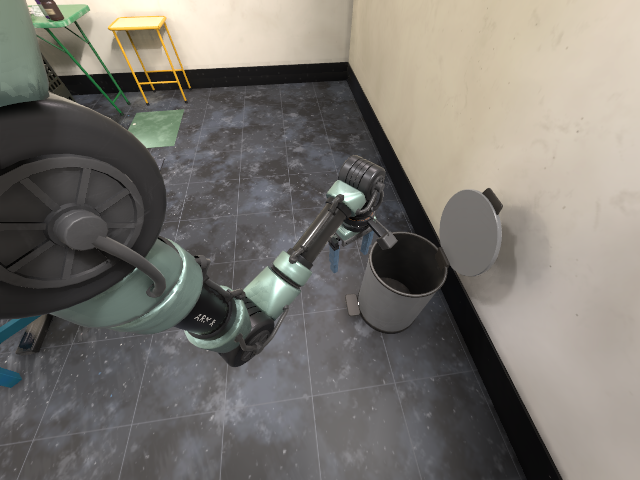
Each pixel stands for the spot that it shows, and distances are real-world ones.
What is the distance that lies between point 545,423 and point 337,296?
0.74 metres

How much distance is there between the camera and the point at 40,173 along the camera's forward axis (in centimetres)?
9.5

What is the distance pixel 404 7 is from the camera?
1256mm

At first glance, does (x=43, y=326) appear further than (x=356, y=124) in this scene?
No

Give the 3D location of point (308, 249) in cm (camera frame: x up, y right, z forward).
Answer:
(-1.5, -1.8, 40.8)

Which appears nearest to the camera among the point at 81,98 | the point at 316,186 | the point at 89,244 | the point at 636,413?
the point at 89,244

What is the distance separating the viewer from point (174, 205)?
4.872ft

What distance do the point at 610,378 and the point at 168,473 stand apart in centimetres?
117.4

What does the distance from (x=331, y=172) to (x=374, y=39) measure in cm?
88.4

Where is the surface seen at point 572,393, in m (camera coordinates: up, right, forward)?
(-0.371, 0.610, 0.644)

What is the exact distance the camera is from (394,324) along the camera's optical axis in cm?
98.3

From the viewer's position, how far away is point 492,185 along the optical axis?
82.7 cm

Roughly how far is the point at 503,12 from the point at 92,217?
104.5cm

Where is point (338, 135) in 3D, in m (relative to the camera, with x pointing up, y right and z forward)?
(0.750, 0.133, 1.913)

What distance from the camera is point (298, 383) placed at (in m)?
0.96

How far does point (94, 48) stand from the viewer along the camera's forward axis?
6.671 ft

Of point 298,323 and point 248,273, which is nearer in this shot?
point 298,323

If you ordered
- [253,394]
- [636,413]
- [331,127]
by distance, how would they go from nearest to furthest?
[636,413] < [253,394] < [331,127]

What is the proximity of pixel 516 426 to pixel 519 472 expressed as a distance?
135 mm

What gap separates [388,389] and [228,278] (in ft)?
2.61

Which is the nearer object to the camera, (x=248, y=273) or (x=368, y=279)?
(x=368, y=279)

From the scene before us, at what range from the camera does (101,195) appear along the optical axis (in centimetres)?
11.6

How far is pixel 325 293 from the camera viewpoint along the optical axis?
46.02 inches
